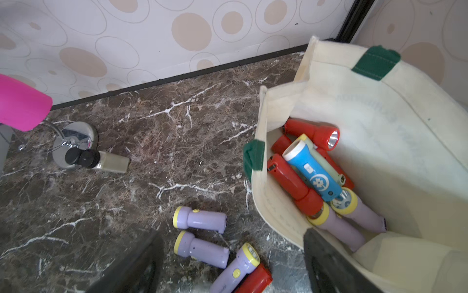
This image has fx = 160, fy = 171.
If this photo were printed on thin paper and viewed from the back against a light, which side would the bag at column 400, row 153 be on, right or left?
Left
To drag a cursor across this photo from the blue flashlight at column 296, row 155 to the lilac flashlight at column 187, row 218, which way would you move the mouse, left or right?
Left
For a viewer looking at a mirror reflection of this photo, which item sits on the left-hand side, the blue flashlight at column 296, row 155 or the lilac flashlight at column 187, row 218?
The blue flashlight
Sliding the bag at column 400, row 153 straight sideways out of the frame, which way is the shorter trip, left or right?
Right
